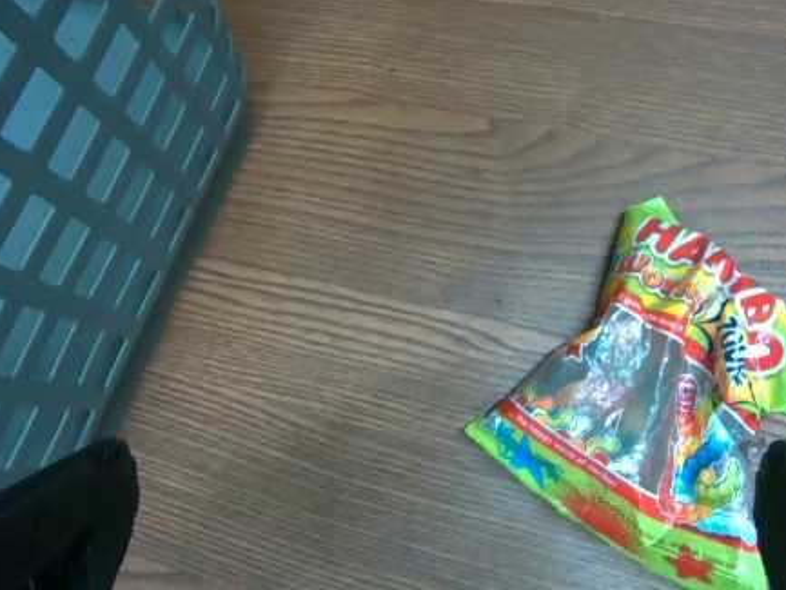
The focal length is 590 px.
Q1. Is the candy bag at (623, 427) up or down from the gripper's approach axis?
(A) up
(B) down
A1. B

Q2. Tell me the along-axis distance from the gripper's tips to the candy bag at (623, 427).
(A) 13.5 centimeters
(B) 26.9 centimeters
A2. A

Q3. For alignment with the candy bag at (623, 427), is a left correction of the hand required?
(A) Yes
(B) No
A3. B

